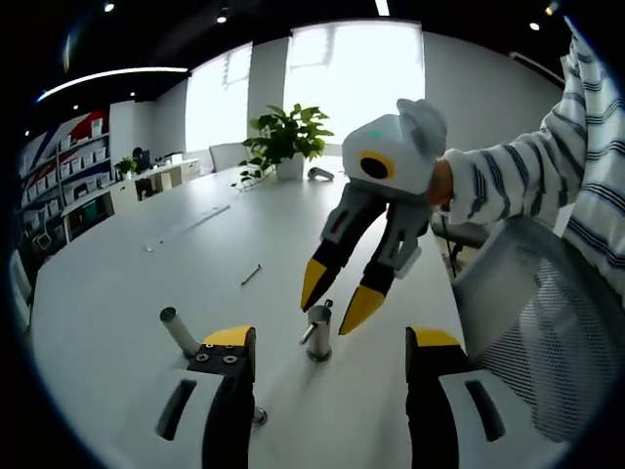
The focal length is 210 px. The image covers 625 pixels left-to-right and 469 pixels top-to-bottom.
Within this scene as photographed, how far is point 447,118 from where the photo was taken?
1828 millimetres

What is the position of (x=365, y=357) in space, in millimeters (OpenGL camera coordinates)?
(39, -121, -187)

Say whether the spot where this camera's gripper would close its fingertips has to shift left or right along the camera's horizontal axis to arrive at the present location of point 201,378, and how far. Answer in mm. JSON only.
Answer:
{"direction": "left", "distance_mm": 48}

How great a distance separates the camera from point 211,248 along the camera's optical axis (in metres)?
0.361

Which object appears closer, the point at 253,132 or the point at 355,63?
the point at 355,63

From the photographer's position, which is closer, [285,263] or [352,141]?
[352,141]

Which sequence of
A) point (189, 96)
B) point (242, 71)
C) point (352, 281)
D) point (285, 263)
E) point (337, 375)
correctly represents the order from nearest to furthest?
point (337, 375)
point (352, 281)
point (285, 263)
point (242, 71)
point (189, 96)

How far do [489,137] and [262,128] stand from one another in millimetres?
2504

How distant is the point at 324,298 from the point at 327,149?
2540 mm

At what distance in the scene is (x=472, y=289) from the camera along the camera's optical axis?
258mm

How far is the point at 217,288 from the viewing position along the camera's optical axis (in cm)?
26.5

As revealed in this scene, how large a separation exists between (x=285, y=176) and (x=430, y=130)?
843 mm

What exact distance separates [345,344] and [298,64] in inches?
123.02

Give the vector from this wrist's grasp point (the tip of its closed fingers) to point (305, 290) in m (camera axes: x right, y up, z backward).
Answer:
(-0.024, 0.012, -0.070)

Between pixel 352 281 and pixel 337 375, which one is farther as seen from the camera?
pixel 352 281

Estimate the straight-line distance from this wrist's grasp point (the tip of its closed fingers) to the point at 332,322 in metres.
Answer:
0.121

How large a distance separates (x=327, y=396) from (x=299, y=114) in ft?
3.203

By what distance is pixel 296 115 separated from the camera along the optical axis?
2.683 ft

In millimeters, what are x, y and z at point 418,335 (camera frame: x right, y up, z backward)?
(47, -49, -91)

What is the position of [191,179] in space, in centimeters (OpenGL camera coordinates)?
(-205.7, 91.1, -256.7)

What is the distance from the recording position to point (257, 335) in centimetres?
20.4

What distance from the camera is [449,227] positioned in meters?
1.239

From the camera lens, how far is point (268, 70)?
2.131 metres

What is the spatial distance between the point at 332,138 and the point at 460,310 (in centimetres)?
256.1

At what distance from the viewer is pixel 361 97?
6.815ft

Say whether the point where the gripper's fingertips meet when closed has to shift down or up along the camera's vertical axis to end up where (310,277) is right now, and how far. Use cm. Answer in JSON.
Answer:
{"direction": "up", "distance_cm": 2.4}

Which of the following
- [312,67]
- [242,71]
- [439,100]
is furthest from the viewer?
[242,71]
